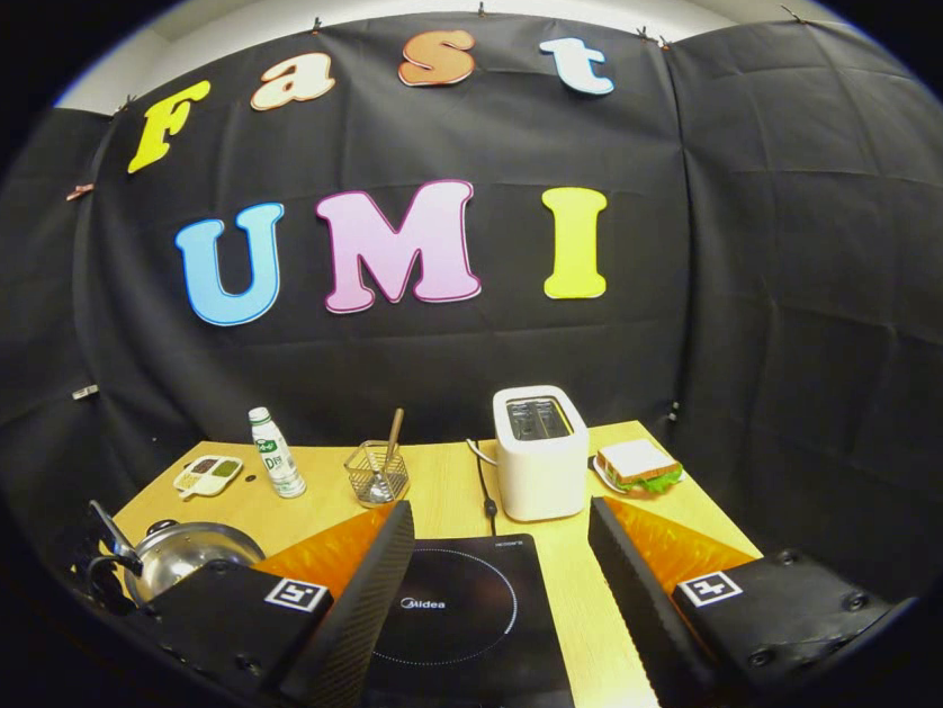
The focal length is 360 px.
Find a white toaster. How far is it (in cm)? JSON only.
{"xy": [541, 455], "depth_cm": 45.6}
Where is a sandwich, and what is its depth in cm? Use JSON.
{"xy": [637, 463], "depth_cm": 54.5}
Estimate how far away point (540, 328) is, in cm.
93.3
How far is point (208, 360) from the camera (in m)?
0.77
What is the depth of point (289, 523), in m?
0.48
